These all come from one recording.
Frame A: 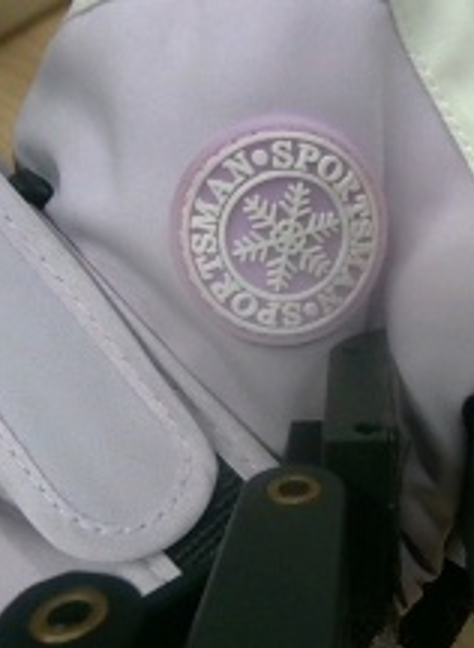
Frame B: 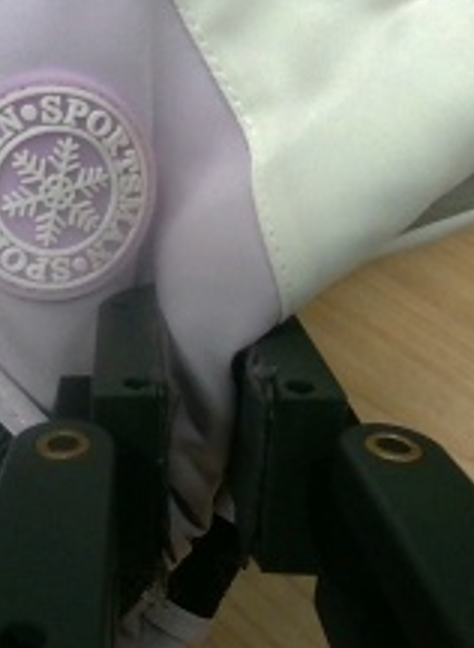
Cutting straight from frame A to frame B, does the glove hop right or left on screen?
Left
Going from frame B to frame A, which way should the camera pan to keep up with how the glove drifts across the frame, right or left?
Right
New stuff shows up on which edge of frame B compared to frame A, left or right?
Right
